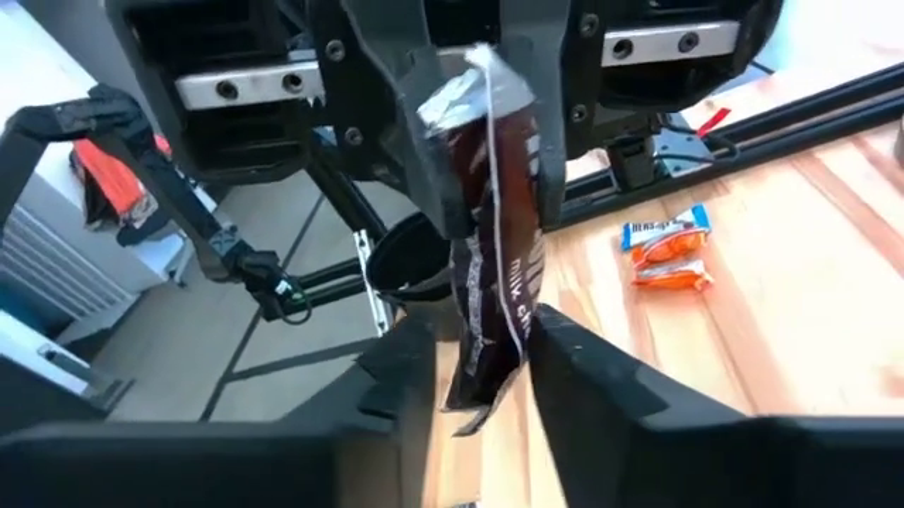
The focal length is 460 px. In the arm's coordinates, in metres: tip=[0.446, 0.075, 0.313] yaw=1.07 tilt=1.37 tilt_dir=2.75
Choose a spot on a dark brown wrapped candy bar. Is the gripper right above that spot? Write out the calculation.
Dark brown wrapped candy bar: pixel (486, 242)
Spot straight below the gripper: (492, 328)
Error right in the image ≈ 0.013 m
Error up in the image ≈ -0.015 m, ignoring height (the point only appears above the landing spot because of the viewpoint)
Image right, in the arm's axes = (cos(yaw), sin(yaw)) = (cos(1.07), sin(1.07)) = (0.480, 0.877)
Image up, in the arm's axes = (-sin(yaw), cos(yaw)) = (-0.877, 0.480)
Move = error right × image right + error up × image up = 0.013 × (0.480, 0.877) + (-0.015) × (-0.877, 0.480) = (0.019, 0.004) m
Goal = tip + move = (0.446, 0.075) + (0.019, 0.004) = (0.465, 0.079) m
Distance to move = √(0.019² + 0.004²) = 0.019 m
Lined up (within 0.02 m)? 0.019 < 0.02, so yes
